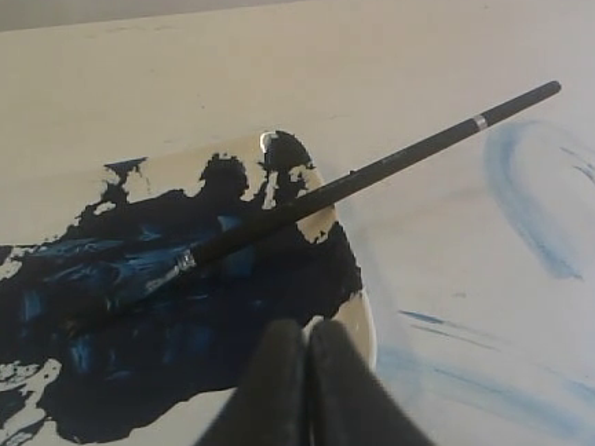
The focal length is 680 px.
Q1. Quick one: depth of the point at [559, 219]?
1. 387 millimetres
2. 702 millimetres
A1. 1

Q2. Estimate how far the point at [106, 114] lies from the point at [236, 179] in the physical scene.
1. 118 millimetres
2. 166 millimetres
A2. 2

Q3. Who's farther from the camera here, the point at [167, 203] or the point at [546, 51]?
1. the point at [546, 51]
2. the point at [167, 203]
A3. 1

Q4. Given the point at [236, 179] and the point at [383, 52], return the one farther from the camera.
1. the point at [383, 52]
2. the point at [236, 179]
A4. 1

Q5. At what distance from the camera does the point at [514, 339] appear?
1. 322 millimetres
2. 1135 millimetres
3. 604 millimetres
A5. 1

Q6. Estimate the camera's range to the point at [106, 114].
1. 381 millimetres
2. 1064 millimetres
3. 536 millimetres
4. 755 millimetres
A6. 3

